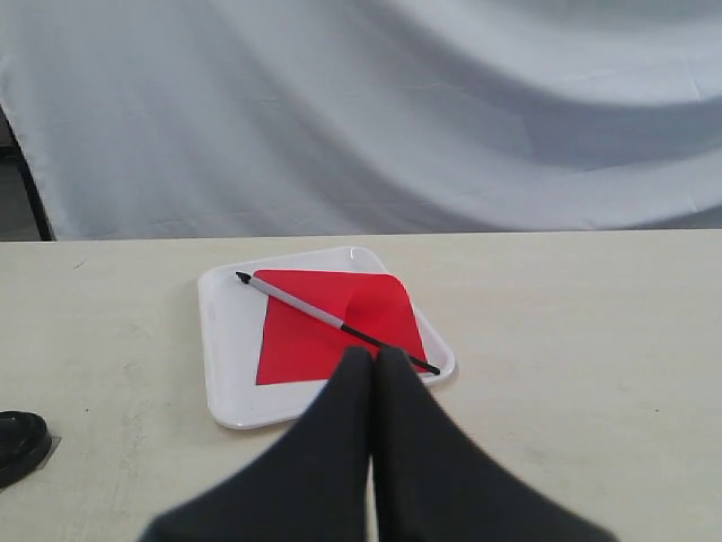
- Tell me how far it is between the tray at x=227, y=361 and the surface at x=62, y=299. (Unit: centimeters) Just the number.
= 23.5
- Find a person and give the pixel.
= not in this picture
